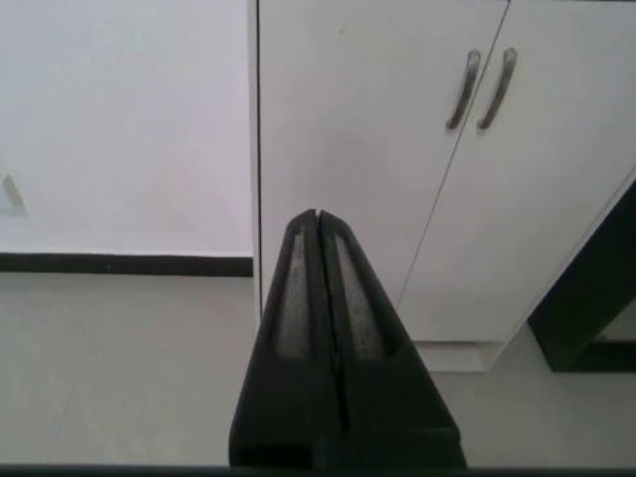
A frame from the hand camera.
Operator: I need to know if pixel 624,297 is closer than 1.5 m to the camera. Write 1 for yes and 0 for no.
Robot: 1
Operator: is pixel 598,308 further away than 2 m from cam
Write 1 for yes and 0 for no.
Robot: 0
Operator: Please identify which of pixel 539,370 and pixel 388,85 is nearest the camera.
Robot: Pixel 388,85
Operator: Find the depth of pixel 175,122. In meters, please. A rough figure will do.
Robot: 0.78 m
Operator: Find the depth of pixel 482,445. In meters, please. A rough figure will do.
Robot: 0.88 m
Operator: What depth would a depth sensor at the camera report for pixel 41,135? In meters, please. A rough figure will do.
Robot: 0.78 m
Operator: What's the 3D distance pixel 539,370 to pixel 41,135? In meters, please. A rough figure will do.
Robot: 1.15 m
